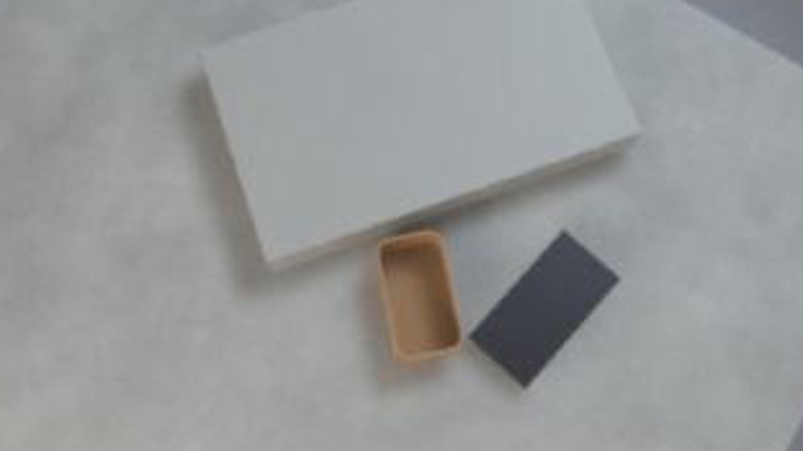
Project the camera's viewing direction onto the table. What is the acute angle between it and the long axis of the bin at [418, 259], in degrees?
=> 10°
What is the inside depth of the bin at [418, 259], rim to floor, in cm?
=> 3 centimeters
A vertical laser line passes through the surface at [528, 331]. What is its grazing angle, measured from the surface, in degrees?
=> 90°
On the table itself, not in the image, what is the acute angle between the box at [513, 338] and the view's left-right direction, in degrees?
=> 47°
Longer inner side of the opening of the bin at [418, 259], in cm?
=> 7 centimeters
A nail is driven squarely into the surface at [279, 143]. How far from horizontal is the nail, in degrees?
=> 90°
